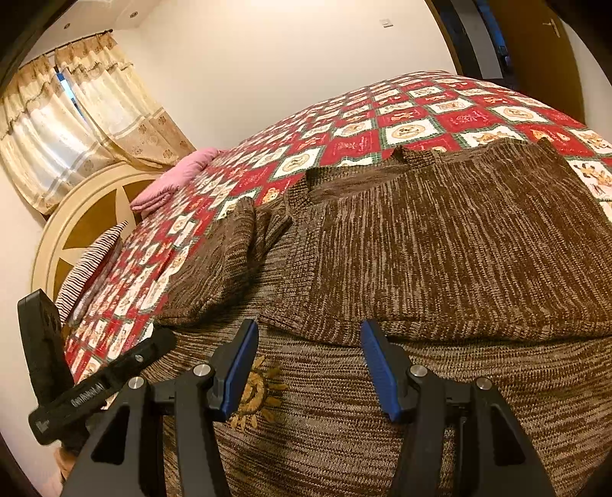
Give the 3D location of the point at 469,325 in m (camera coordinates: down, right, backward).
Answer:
(0.028, 0.074, -0.087)

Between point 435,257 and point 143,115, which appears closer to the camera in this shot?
point 435,257

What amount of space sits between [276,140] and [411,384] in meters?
0.729

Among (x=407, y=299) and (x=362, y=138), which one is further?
(x=362, y=138)

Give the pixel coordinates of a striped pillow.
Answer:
(91, 267)

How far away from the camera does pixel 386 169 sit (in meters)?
0.221

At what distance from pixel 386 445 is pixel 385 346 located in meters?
0.048

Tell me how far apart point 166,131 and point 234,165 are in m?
1.585

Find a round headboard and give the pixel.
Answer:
[95, 213]

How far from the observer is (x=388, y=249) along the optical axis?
0.150m

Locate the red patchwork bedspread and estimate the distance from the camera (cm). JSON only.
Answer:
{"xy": [413, 114], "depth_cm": 32.0}

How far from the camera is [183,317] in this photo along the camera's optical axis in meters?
0.194

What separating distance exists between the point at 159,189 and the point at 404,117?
1291 millimetres

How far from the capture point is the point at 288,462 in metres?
0.088

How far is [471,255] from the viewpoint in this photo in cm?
10.8

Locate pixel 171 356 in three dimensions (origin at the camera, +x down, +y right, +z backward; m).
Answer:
(0.090, -0.134, -0.190)

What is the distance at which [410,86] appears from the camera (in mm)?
499

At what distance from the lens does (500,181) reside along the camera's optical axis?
0.121 meters

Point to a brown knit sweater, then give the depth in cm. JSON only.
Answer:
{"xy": [439, 244], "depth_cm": 12.7}

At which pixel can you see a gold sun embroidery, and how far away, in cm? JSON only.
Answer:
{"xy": [256, 393], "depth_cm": 12.5}

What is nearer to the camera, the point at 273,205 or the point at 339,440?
the point at 339,440

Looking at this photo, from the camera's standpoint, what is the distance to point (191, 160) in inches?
47.94
